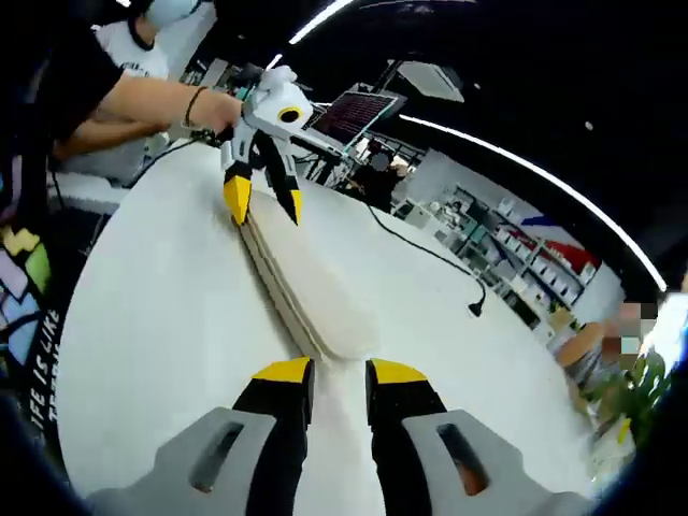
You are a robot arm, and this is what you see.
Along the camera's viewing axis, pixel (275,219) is 24 centimeters out.
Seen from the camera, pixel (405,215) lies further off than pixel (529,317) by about 120 centimeters.
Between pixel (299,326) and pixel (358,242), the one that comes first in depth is pixel (299,326).
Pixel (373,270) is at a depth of 34 centimeters.
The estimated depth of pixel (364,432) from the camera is 11 centimeters.
